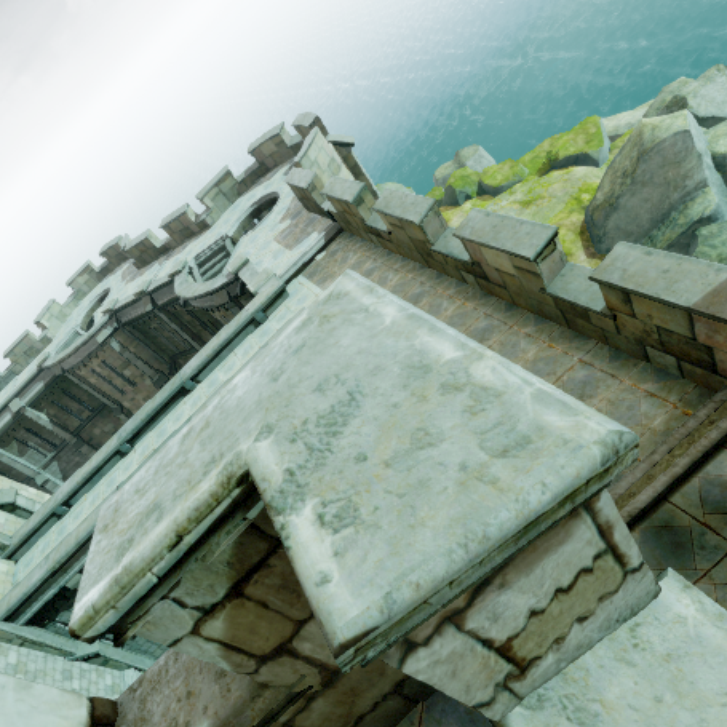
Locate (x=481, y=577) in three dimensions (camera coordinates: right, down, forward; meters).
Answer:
(0.23, 0.43, 0.99)

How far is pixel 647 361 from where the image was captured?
8574mm

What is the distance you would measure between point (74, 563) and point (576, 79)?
69.4 meters

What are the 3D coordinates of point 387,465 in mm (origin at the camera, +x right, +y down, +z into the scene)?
(50, 229, 1114)

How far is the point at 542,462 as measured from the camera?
37.9 inches

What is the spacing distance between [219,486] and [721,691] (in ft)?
4.40

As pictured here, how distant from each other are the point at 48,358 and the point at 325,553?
3632cm

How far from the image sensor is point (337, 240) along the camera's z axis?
60.9ft

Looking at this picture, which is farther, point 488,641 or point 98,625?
point 98,625

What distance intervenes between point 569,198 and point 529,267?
2111 centimetres

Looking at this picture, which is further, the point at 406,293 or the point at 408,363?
the point at 406,293

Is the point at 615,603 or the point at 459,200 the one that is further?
the point at 459,200

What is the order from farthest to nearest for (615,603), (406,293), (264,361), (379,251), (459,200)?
(459,200) > (379,251) > (406,293) > (264,361) > (615,603)

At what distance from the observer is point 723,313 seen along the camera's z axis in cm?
638

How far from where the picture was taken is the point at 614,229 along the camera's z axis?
2424 centimetres

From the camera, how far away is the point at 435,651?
1042mm

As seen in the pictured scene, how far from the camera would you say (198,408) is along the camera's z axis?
1519 centimetres

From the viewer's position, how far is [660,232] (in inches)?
925

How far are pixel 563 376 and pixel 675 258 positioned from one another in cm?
274

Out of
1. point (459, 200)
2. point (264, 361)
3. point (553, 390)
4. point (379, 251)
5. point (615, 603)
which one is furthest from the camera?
point (459, 200)

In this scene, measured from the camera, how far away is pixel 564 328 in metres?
10.1

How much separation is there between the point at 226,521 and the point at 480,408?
0.78 meters

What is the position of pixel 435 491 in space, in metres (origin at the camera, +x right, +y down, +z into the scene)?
(0.14, 0.26, 1.01)
